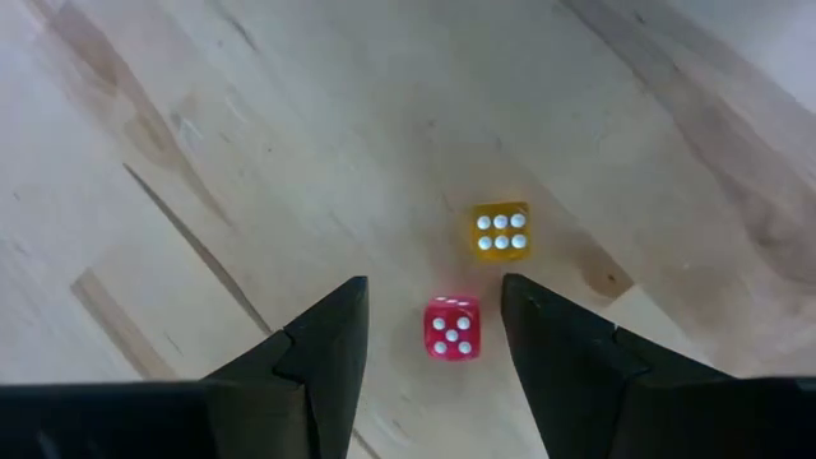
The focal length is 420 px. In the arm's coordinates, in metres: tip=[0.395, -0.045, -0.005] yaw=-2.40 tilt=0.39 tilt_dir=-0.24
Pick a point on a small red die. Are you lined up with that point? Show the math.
Small red die: at (453, 330)
Going straight down, the gripper lands at: (446, 297)
Error right in the image ≈ 0.002 m
Error up in the image ≈ -0.007 m
Image right, in the arm's axes = (cos(yaw), sin(yaw)) = (cos(-2.40), sin(-2.40)) = (-0.737, -0.675)
Image up, in the arm's axes = (-sin(yaw), cos(yaw)) = (0.675, -0.737)
Move = error right · image right + error up · image up = 0.002 · (-0.737, -0.675) + (-0.007) · (0.675, -0.737) = (-0.006, 0.004) m
Target = tip + move = (0.395, -0.045) + (-0.006, 0.004) = (0.389, -0.041) m
Length of the move = √((-0.006)² + 0.004²) = 0.007 m
Lined up (within 0.02 m)? 0.007 < 0.02, so yes
